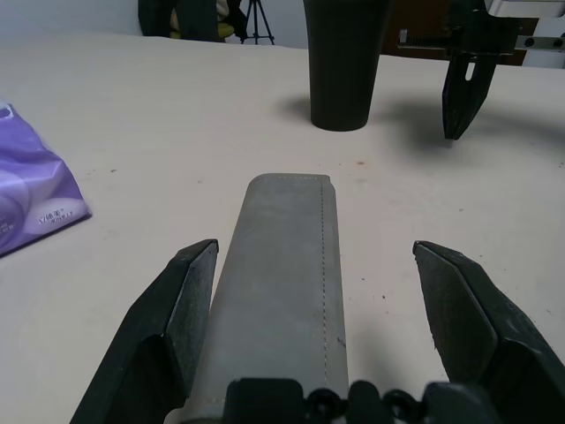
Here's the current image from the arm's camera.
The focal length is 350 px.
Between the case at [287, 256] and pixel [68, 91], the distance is 485 millimeters.
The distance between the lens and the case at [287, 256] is 166 millimeters.
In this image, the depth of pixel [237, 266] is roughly 162 millimeters.
